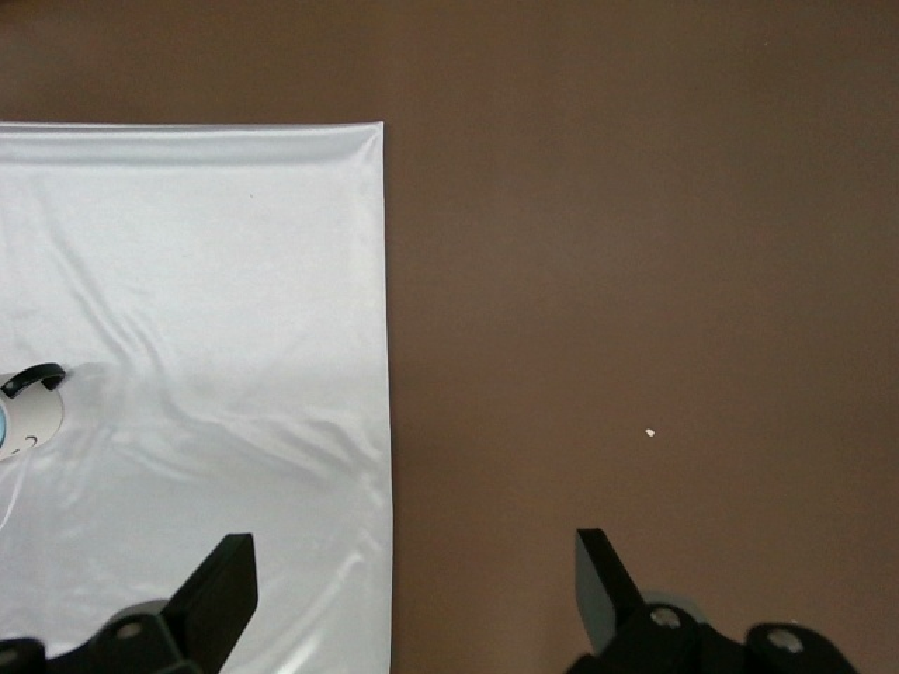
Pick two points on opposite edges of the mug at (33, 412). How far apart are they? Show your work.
True size ≈ 8.6 cm
Edges: (33, 367), (33, 447)
Size in the image = 447 - 367 = 80 px
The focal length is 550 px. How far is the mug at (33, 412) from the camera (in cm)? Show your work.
Distance = focal length · true size / size in the image = 550 · 8.6 / 80 = 59.1 cm
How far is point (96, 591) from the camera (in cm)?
63.5
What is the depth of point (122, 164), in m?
0.597
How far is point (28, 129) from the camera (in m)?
0.591
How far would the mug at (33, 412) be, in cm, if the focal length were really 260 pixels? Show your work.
Distance = focal length · true size / size in the image = 260 · 8.6 / 80 = 27.9 cm
